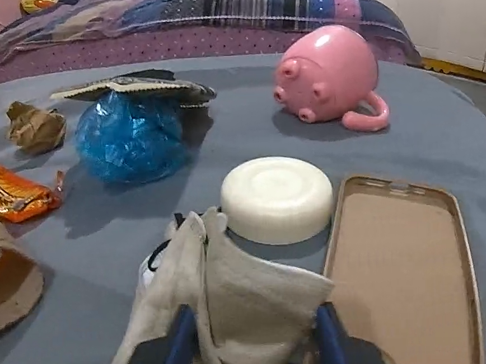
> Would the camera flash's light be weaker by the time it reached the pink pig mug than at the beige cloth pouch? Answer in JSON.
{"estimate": "yes"}
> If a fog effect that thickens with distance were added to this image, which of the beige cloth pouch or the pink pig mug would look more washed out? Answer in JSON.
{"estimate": "the pink pig mug"}
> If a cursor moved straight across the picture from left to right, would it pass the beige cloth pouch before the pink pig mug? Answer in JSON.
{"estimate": "yes"}
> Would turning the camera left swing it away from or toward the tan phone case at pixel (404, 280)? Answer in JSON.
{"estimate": "away from"}
